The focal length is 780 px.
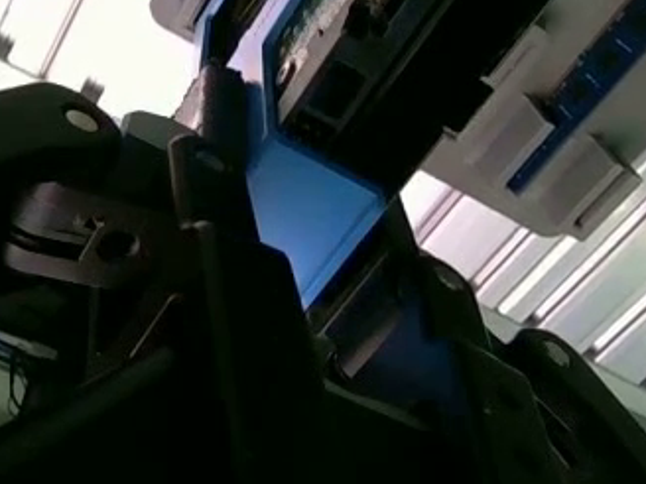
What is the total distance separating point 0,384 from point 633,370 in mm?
1144

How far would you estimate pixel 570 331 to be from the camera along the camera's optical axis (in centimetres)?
40.3

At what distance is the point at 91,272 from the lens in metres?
0.108

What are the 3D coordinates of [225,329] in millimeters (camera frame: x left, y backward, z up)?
(10, -81, -9)

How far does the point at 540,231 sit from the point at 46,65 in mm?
226

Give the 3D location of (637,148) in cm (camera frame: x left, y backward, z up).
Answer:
(-12.9, -33.8, 3.9)

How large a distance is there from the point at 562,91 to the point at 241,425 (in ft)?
0.898

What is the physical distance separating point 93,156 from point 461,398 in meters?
0.057

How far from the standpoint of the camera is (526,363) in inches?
4.79

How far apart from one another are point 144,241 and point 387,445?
43 millimetres

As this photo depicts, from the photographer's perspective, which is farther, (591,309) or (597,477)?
(591,309)

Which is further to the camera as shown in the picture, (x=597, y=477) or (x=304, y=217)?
(x=304, y=217)

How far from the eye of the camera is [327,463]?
0.242 feet

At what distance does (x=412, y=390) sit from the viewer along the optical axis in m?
0.108

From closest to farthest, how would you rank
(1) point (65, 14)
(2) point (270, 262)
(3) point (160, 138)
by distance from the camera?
(2) point (270, 262) → (3) point (160, 138) → (1) point (65, 14)

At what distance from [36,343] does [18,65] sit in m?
0.956

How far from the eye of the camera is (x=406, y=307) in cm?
12.1

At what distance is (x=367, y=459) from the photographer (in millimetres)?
86

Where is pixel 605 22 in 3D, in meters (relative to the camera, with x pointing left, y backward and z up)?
(-0.107, -0.307, 0.084)

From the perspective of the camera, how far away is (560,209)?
13.12 inches

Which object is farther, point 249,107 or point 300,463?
point 249,107

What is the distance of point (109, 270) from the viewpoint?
108 millimetres

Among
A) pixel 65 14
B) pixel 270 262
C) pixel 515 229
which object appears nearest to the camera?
pixel 270 262
